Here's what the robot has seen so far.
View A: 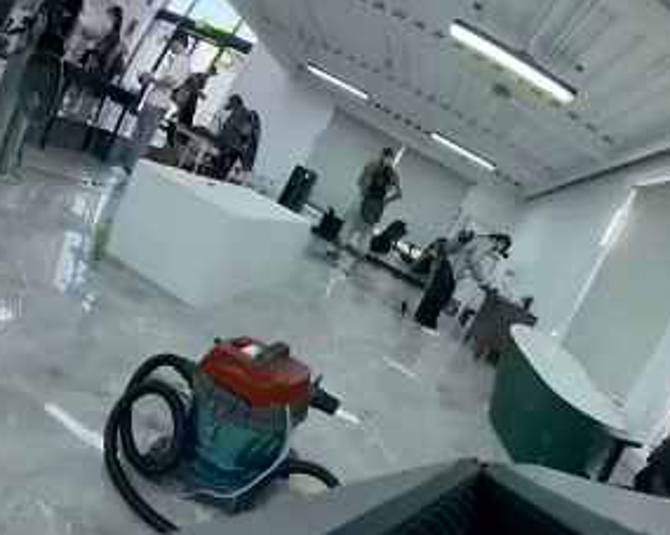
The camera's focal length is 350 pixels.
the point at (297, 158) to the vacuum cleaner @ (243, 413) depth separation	4.8 metres
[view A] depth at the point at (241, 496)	0.9 metres
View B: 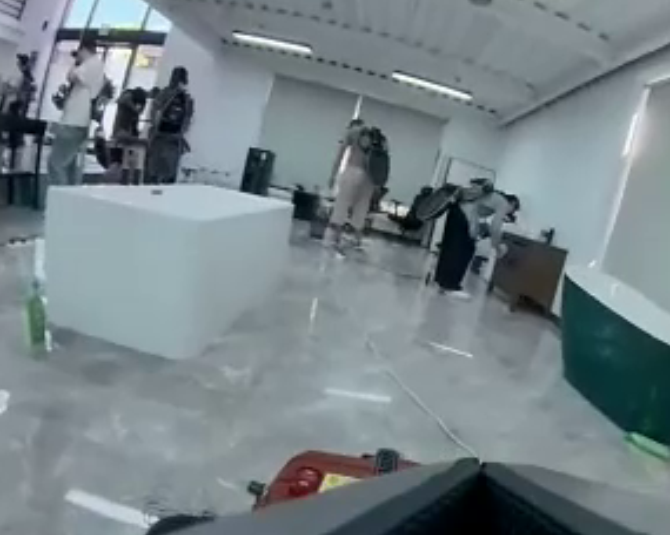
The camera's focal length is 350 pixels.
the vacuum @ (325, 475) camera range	0.5 metres
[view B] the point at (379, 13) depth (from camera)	3.9 metres
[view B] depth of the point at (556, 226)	3.5 metres
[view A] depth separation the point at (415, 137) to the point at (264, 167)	0.8 metres
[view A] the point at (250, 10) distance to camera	5.2 metres
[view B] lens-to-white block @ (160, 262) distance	1.4 metres
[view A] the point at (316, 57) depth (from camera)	5.4 metres
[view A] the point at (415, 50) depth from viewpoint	3.9 metres
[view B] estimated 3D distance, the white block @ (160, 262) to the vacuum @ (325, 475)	1.2 metres
